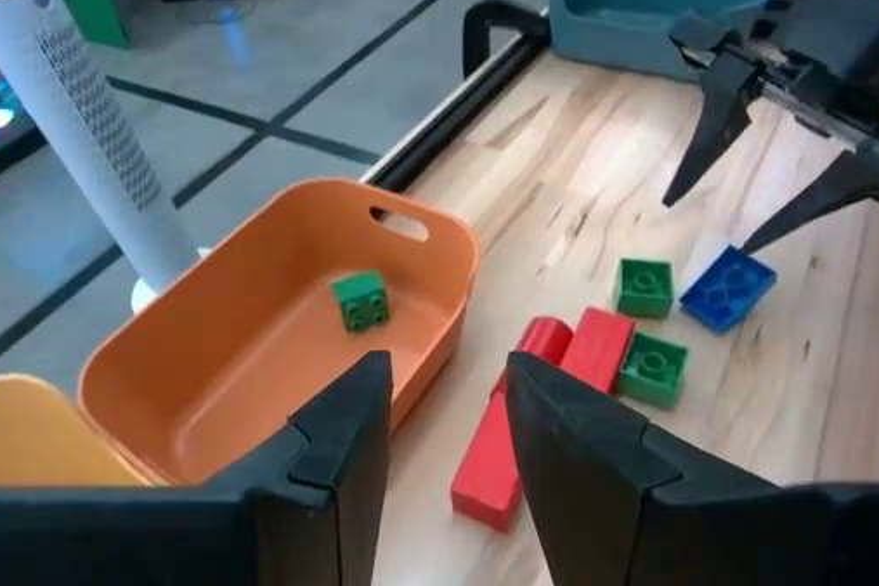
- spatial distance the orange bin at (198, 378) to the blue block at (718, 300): 33.1 cm
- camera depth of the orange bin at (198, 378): 35.0 cm
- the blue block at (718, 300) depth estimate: 35.3 cm
